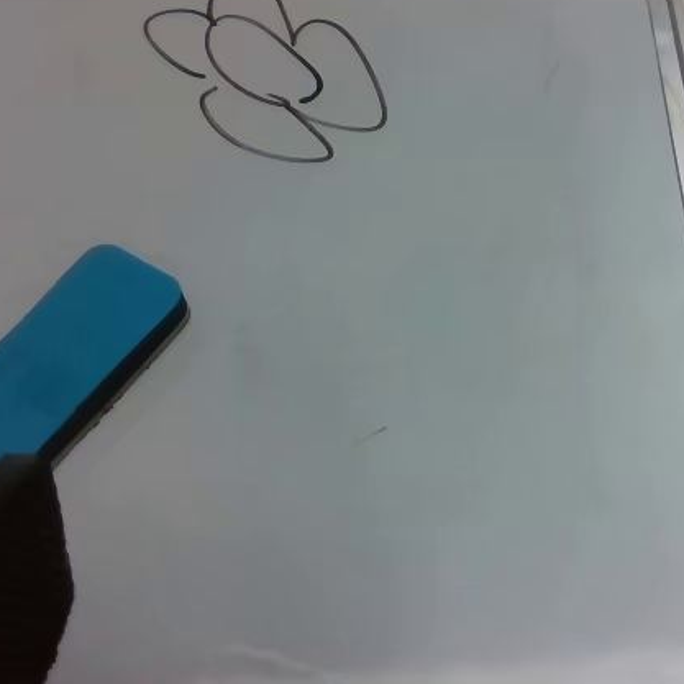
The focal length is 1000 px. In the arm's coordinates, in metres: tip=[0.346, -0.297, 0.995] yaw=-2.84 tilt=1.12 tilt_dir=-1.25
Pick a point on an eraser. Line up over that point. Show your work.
Eraser: at (53, 364)
Spot straight below the gripper: below the picture
Error right in the picture ~ -0.167 m
Error up in the picture ~ 0.193 m
Picture right, in the arm's axes = (cos(yaw), sin(yaw)) = (cos(-2.84), sin(-2.84)) = (-0.955, -0.297)
Picture up, in the arm's axes = (-sin(yaw), cos(yaw)) = (0.297, -0.955)
Move = error right * picture right + error up * picture up = -0.167 * (-0.955, -0.297) + 0.193 * (0.297, -0.955) = (0.217, -0.135) m
New position = tip + move = (0.346, -0.297) + (0.217, -0.135) = (0.563, -0.432) m
Length of the move = sqrt(0.217**2 + (-0.135)**2) = 0.256 m
Already lined up (within 0.02 m)? 0.256 >= 0.02, so no
